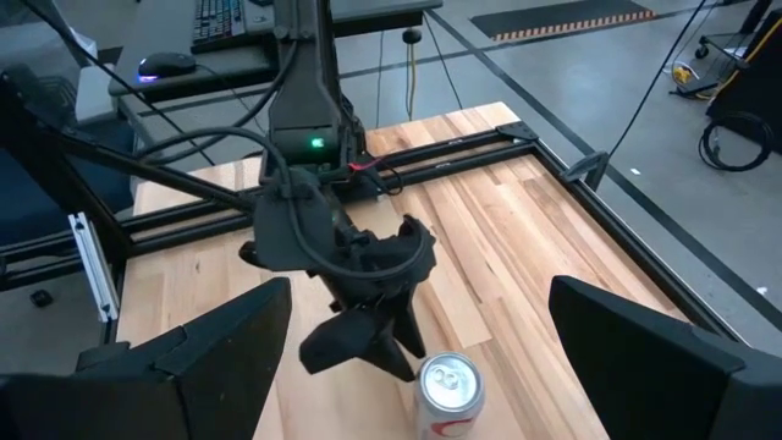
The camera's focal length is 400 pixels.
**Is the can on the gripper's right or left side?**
Right.

